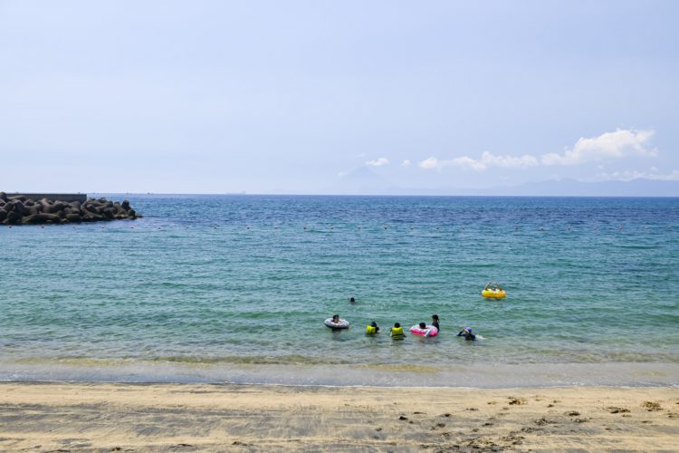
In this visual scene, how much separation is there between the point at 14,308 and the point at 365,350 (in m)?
18.0

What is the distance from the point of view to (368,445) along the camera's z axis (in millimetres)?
11070

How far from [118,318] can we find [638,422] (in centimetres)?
2083

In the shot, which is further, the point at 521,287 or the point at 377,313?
the point at 521,287

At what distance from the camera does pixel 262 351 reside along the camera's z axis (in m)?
18.8

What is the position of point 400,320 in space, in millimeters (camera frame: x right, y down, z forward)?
(2898, 4443, 23547)

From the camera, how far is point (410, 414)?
511 inches

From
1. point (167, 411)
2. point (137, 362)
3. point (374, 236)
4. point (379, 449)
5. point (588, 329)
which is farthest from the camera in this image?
point (374, 236)

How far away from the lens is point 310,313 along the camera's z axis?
80.2ft

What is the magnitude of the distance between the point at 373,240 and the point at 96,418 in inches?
1804

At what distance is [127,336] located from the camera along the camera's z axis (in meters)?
20.4

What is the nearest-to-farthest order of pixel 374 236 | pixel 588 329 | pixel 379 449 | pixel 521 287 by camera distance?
pixel 379 449 < pixel 588 329 < pixel 521 287 < pixel 374 236

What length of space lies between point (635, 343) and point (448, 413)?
1149 cm

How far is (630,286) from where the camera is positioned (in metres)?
31.1

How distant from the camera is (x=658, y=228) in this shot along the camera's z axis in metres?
74.0

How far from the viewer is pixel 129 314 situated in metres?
23.9

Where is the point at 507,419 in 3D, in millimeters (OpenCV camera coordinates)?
(4270, 4914, 12625)

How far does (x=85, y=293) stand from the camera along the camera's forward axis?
2830 cm

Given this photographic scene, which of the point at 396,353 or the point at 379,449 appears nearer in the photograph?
the point at 379,449

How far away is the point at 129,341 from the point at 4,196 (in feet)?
235

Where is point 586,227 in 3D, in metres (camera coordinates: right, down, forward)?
(37.23, 0.20, 74.94)

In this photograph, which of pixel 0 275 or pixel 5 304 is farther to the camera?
pixel 0 275

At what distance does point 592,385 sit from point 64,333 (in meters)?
20.2
